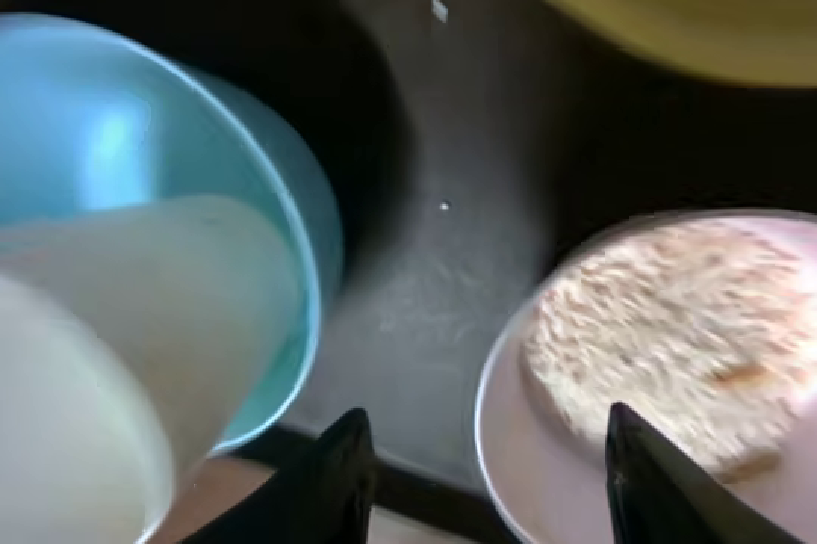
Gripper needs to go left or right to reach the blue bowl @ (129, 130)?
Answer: left
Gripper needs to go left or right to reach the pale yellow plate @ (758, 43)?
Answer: right
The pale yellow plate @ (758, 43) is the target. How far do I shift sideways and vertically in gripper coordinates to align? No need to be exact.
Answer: right by 7 centimeters, up by 7 centimeters
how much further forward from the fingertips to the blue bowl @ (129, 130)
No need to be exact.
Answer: 8 centimeters
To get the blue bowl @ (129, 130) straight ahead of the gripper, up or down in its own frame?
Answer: up
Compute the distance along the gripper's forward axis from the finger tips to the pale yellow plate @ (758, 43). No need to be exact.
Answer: 7 centimeters
